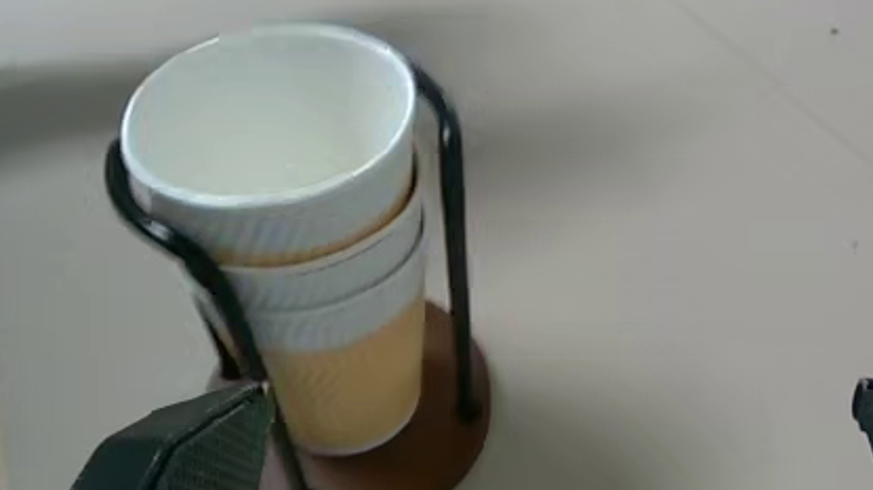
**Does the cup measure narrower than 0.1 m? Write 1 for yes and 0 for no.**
1

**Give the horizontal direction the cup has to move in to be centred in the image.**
Right

